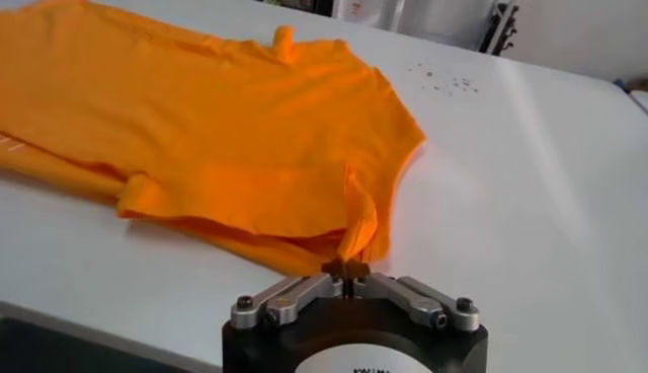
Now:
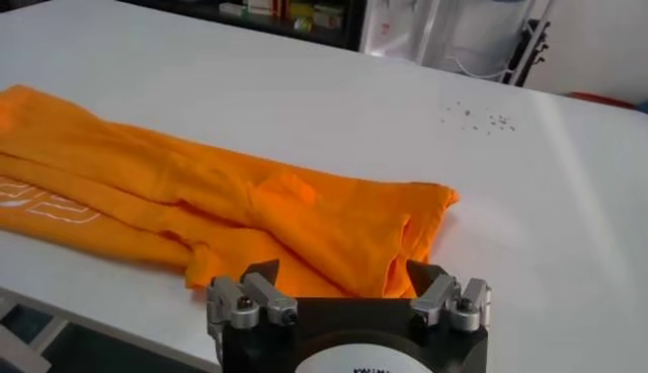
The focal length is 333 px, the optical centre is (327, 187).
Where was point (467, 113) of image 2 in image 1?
[429, 74]
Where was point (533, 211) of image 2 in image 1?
[494, 168]
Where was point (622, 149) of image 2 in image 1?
[584, 112]
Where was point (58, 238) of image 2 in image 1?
out of view
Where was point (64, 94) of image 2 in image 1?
out of view
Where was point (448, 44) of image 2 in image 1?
[419, 27]
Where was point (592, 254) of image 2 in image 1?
[554, 210]
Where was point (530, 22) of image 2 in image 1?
[499, 6]
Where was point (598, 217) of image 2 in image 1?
[561, 174]
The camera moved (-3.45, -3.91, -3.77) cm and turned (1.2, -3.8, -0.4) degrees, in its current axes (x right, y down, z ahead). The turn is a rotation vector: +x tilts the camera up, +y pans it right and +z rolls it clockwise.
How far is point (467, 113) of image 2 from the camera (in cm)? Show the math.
Same point in image 1: (429, 74)
Lens distortion: small
With the camera's turn undone = (429, 74) rotated by (-1.2, 3.8, 0.4) degrees = (454, 80)
Shift in y = 80 - 113 = -33 px
Pixels from centre = 80 - 187 = -107 px
Depth = (focal length * move down - pixels from centre * move ahead) / shift = (333 * (-3.91) - (-107) * (-3.77)) / (-33) = (-1302.03 - 403.39) / (-33) = -1705.42 / (-33) = 51.7 cm
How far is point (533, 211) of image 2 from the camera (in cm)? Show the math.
Same point in image 1: (494, 168)
Lens distortion: small
With the camera's turn undone = (494, 168) rotated by (-1.2, 3.8, 0.4) degrees = (523, 176)
Shift in y = 176 - 211 = -35 px
Pixels from centre = 176 - 187 = -11 px
Depth = (focal length * move down - pixels from centre * move ahead) / shift = (333 * (-3.91) - (-11) * (-3.77)) / (-35) = (-1302.03 - 41.47) / (-35) = -1343.5 / (-35) = 38.4 cm
